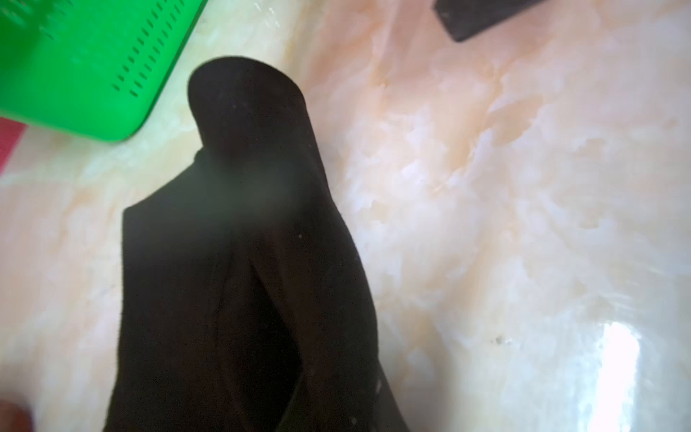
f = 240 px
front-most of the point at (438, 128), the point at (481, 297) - The point at (481, 297)
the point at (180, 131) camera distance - 186 mm
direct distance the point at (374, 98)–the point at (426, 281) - 97 mm
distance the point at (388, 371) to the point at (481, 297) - 48 mm
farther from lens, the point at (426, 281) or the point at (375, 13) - The point at (375, 13)
